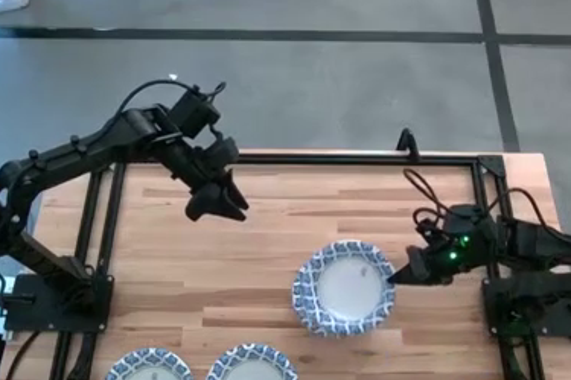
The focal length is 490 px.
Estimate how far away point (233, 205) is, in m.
0.852
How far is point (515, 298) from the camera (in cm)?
91.2
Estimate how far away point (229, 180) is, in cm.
89.0
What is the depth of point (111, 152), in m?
0.735
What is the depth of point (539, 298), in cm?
88.6
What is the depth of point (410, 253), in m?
0.817
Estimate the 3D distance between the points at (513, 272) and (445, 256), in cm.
19.2
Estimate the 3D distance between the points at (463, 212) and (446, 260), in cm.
10.4
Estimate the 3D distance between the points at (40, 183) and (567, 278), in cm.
88.4
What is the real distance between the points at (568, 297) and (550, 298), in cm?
3.0
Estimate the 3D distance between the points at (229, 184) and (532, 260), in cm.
52.9
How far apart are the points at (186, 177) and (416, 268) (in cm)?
41.8
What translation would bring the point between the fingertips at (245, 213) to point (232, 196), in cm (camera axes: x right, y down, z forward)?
-2.6, -3.2, 1.0
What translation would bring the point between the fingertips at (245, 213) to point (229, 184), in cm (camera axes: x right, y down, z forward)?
-3.1, -5.3, 0.0
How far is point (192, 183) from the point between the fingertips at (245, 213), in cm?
11.5
